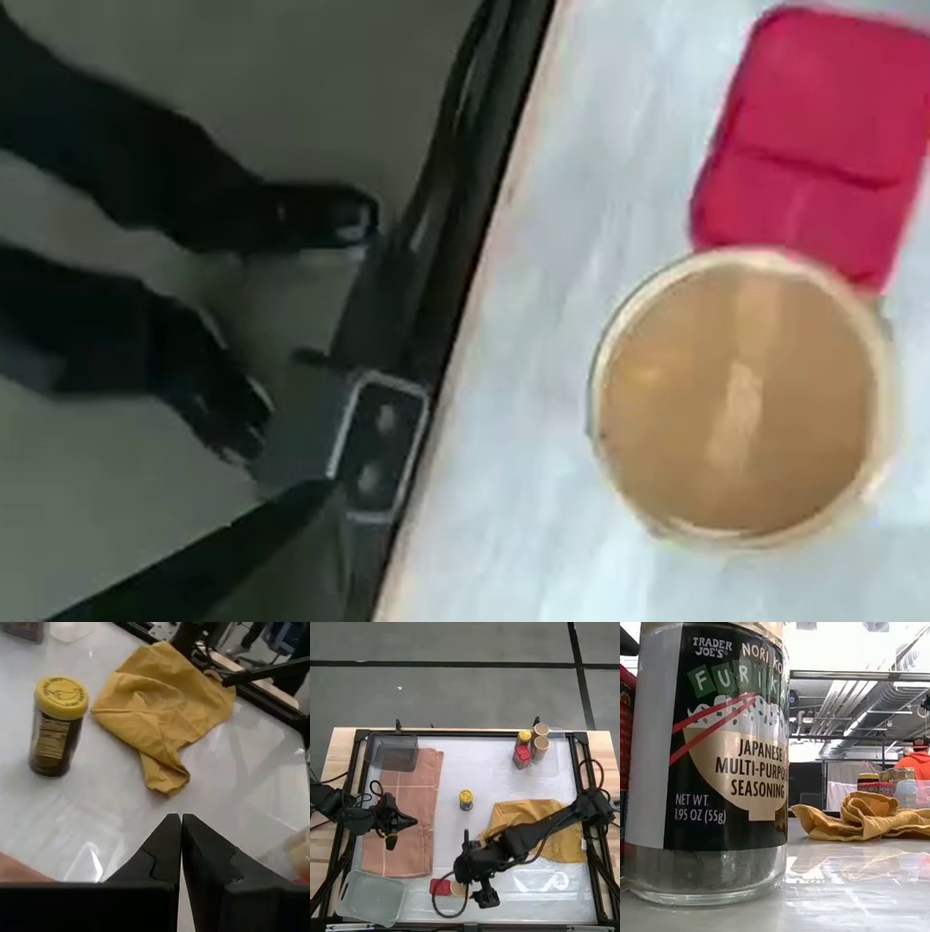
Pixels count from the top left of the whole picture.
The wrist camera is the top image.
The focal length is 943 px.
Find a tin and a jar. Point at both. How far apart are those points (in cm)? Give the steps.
Tin: pixel (821, 108), depth ≈ 21.4 cm
Jar: pixel (743, 397), depth ≈ 18.1 cm
Offset across the image ≈ 6.9 cm
Depth offset = 21.4 - 18.1 = 3.3 cm
Distance = √(offset across the image² + depth offset²) = √(6.9² + 3.3²) = 7.6 cm
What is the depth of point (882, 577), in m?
0.27
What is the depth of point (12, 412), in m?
1.27
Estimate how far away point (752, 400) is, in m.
0.18
